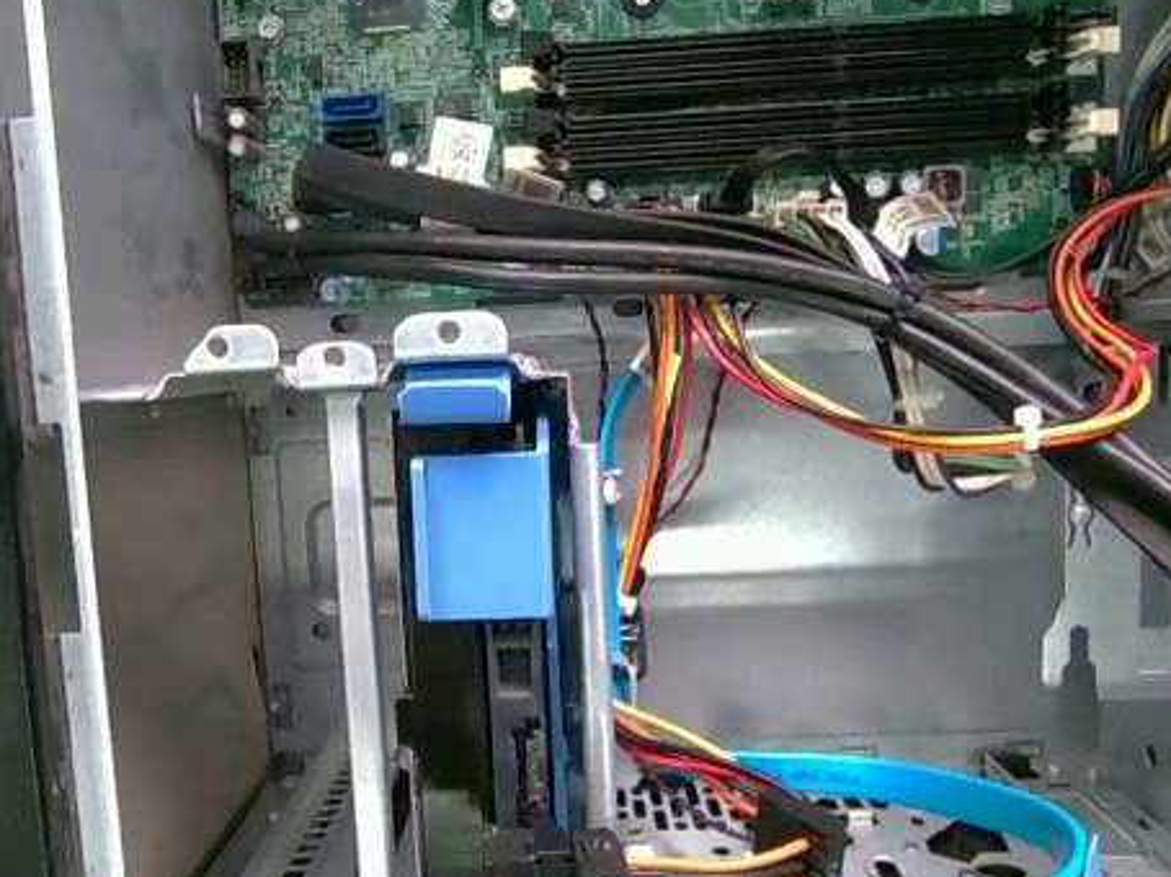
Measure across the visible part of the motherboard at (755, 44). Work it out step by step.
Real size ≈ 24.0 cm
Edge pixels: (219, 10), (1100, 67)
Apparent size = sqrt((1100 - 219)^2 + (67 - 10)^2) = 883 px
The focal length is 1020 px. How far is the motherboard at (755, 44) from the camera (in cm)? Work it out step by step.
Depth = focal length * real size / apparent size = 1020 * 24.0 / 883 = 27.7 cm
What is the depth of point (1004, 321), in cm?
28.5
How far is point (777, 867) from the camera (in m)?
0.17
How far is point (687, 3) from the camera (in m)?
0.28
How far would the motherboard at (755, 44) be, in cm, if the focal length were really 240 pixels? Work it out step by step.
Depth = focal length * real size / apparent size = 240 * 24.0 / 883 = 6.5 cm
